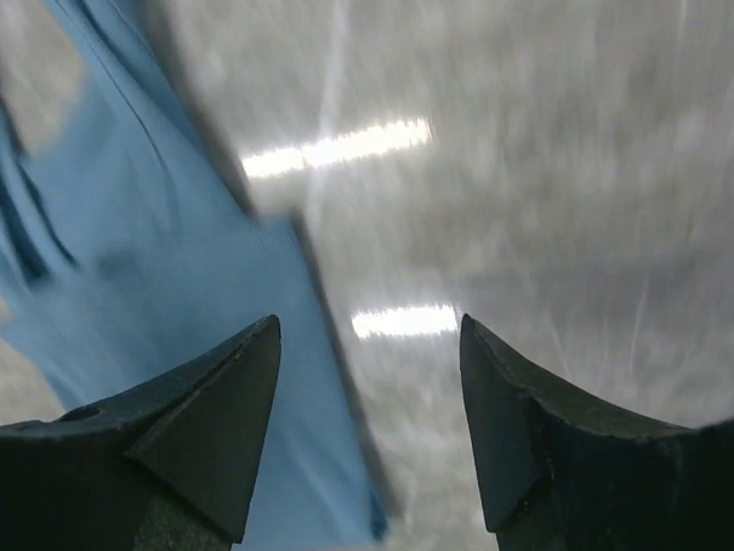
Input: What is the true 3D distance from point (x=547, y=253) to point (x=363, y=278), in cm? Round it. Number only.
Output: 8
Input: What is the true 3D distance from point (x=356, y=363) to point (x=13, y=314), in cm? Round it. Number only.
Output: 23
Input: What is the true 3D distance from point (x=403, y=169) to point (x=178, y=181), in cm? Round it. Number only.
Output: 11
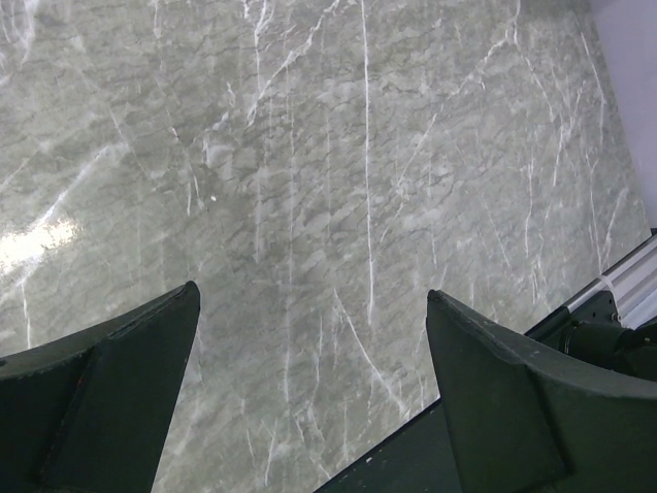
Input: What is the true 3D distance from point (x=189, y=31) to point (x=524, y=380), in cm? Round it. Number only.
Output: 33
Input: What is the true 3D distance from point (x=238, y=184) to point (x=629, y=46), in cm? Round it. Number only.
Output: 60
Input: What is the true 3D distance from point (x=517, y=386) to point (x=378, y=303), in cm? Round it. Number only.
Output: 29
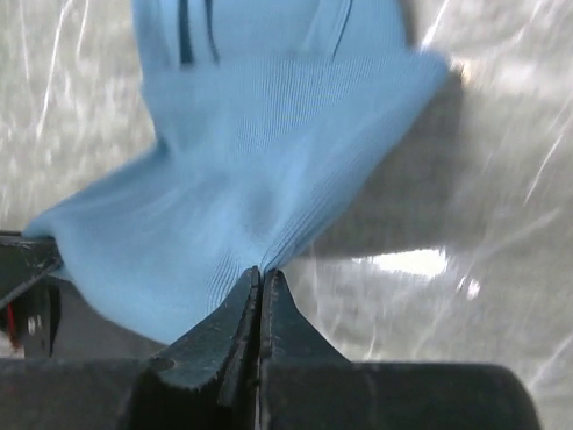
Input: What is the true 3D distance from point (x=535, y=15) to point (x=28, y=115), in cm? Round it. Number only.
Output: 40
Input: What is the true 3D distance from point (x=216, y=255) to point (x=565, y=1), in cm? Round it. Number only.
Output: 18
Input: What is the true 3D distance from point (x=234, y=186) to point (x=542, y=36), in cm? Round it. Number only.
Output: 16
